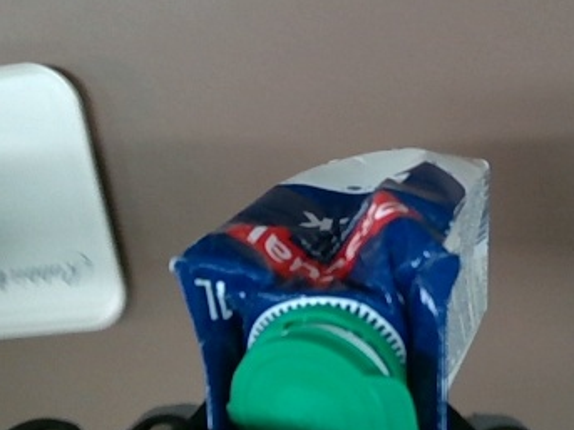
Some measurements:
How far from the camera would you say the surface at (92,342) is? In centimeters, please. 59.2cm
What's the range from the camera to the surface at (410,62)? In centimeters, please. 45.3cm
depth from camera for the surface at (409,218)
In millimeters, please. 136mm
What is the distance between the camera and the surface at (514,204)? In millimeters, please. 469mm
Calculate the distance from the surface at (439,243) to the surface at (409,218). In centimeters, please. 0.9cm
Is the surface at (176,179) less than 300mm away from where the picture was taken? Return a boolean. false
